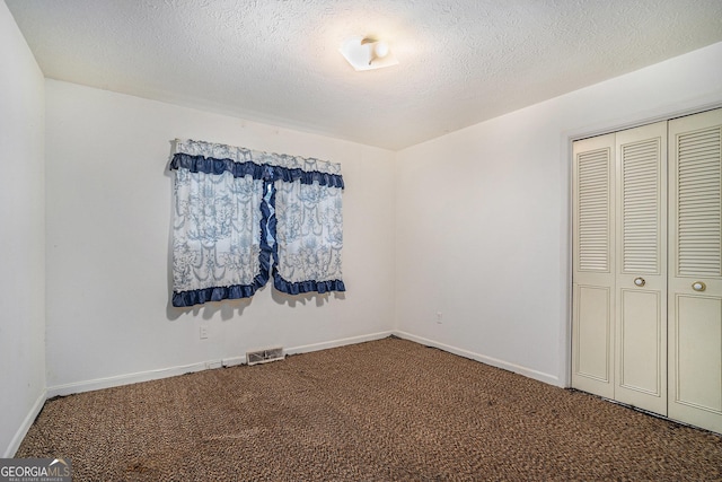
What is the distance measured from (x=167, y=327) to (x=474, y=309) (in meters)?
2.94

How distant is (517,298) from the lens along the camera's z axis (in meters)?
3.34

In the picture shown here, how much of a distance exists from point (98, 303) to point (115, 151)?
49.0 inches

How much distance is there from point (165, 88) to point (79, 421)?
249cm

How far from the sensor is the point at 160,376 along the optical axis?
3121mm

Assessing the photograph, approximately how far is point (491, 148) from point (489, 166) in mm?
178

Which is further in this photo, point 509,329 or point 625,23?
point 509,329

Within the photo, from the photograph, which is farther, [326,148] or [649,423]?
[326,148]

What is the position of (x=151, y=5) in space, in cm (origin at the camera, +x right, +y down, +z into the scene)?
(-112, -126, 192)

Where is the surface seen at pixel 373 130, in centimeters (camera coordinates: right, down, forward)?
(14, -121, 393)

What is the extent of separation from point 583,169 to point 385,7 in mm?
2077

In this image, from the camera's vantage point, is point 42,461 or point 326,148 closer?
point 42,461

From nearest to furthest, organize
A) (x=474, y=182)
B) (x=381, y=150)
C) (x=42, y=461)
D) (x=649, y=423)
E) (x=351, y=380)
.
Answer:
(x=42, y=461), (x=649, y=423), (x=351, y=380), (x=474, y=182), (x=381, y=150)

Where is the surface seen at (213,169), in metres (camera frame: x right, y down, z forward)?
(-1.36, -0.66, 3.32)

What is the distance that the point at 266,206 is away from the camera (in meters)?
3.65

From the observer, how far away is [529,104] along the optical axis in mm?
3215

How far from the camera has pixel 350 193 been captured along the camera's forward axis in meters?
4.37

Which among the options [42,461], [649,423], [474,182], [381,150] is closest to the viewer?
[42,461]

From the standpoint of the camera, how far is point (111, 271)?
2.95 metres

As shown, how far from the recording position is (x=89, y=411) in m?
2.49

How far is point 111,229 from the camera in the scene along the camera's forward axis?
2951 mm

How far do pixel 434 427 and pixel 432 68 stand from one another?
8.03 ft

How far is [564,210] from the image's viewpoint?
9.85 ft
